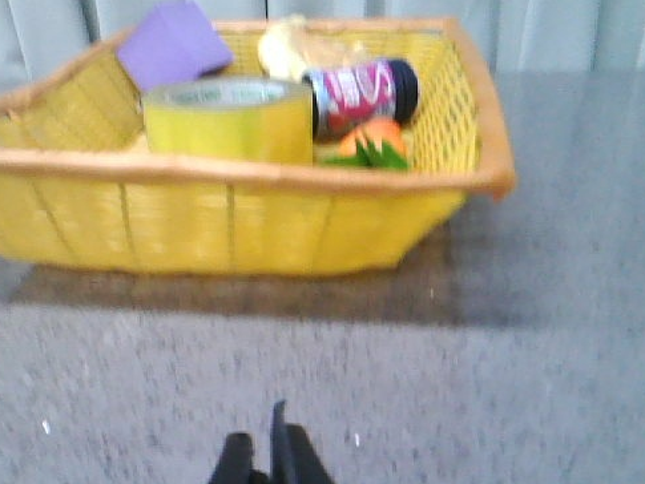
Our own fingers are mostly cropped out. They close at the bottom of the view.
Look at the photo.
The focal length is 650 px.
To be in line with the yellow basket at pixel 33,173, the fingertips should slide 3.8 in to the left.
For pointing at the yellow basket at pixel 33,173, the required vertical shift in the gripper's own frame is up.
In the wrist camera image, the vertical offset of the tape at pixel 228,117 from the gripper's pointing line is 1.4 in up.
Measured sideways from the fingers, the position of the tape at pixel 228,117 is 0.8 in to the left.
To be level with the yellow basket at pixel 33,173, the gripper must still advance 7.1 in.
